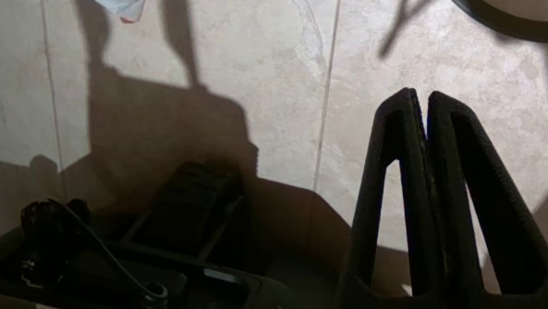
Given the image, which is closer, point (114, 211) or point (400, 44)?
point (400, 44)

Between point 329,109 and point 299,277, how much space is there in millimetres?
192

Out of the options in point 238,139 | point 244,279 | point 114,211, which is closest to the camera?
point 244,279

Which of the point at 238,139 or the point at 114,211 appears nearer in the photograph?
the point at 238,139

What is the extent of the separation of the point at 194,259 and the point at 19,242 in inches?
5.43

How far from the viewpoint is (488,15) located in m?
0.500

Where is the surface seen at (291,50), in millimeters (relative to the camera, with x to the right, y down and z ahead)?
(18, -102, 586)

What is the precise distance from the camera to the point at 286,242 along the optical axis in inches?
27.90

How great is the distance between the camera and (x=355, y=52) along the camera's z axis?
564mm

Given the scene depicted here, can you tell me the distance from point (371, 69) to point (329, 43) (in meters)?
0.048

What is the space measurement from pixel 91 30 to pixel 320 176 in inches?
10.96

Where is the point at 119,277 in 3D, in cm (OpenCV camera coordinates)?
(-11.5, 9.3, 48.4)

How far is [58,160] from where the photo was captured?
0.752 meters

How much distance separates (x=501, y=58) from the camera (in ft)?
1.705

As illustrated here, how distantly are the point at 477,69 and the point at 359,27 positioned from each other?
11.8cm

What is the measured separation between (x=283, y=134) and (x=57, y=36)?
25.6 cm

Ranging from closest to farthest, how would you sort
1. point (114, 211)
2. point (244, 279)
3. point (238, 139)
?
1. point (244, 279)
2. point (238, 139)
3. point (114, 211)

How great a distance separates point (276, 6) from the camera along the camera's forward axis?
0.567m

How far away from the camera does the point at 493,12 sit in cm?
50.0

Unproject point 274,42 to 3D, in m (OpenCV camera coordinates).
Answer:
(0.002, -0.110, 0.587)

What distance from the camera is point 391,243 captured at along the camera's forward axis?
675 mm

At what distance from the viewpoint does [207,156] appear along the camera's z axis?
2.239 ft

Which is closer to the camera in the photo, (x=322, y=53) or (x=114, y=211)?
(x=322, y=53)
